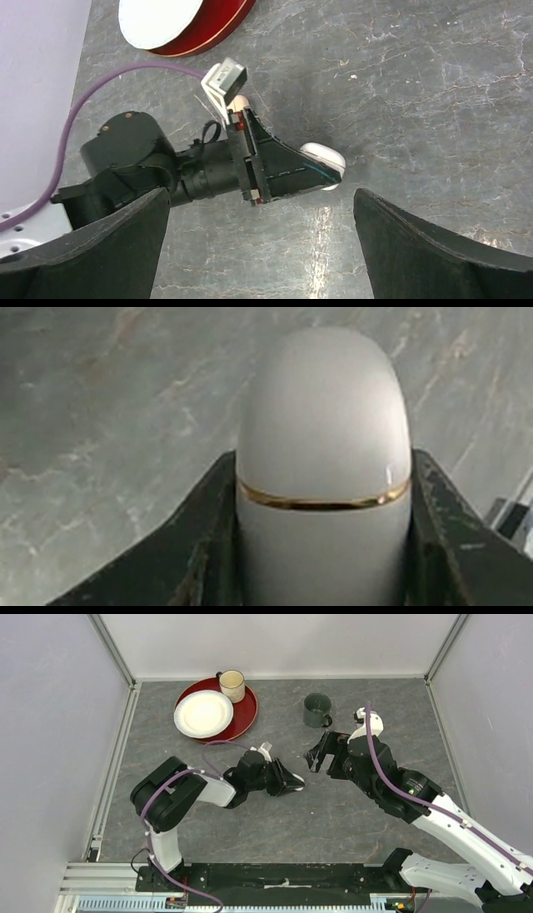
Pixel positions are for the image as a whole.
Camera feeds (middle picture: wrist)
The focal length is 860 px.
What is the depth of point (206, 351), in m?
0.182
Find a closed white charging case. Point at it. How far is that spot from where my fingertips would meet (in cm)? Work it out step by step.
Where the fingertips would meet: pixel (328, 472), depth ≈ 14.9 cm
Closed white charging case: pixel (322, 428), depth ≈ 10.6 cm
Forward = object depth − fingertip depth = 10.6 − 14.9 = -4.3 cm
Right of the fingertips ≈ 0.0 cm
Down from the fingertips ≈ -1.1 cm
Distance = √(forward² + right² + down²) = √((-4.3)² + 0.0² + (-1.1)²) = 4.4 cm
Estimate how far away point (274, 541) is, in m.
0.105
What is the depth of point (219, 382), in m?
0.190
